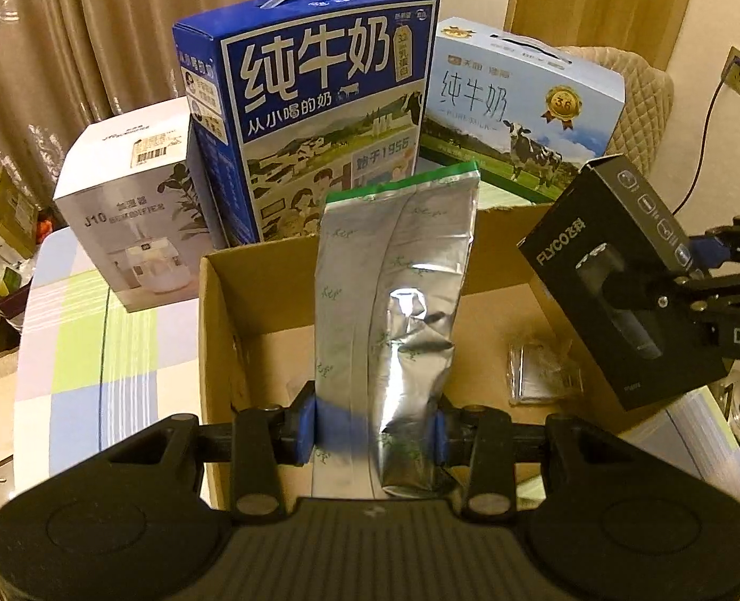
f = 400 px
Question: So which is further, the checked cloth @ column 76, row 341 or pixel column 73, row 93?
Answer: Pixel column 73, row 93 is deeper.

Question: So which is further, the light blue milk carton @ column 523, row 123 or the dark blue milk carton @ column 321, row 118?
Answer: The light blue milk carton is deeper.

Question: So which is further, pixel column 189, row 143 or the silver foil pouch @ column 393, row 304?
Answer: Pixel column 189, row 143 is deeper.

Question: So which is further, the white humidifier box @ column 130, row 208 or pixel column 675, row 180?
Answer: Pixel column 675, row 180 is deeper.

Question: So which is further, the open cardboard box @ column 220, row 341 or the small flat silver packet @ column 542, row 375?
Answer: The small flat silver packet is deeper.

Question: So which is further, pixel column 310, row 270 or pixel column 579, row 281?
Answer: Pixel column 310, row 270 is deeper.

